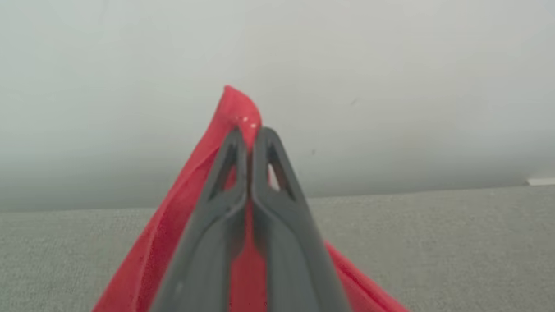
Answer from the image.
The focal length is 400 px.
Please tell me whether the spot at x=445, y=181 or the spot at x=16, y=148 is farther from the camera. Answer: It would be the spot at x=445, y=181.
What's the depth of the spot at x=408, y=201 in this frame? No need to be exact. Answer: Close to 40 cm.
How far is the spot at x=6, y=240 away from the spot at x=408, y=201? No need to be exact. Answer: My estimate is 35 cm.
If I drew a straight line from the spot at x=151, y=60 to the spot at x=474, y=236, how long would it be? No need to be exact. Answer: Straight line: 33 cm.
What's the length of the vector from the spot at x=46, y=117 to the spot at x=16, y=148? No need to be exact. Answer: Approximately 7 cm.
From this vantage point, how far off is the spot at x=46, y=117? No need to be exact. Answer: Maybe 41 cm.
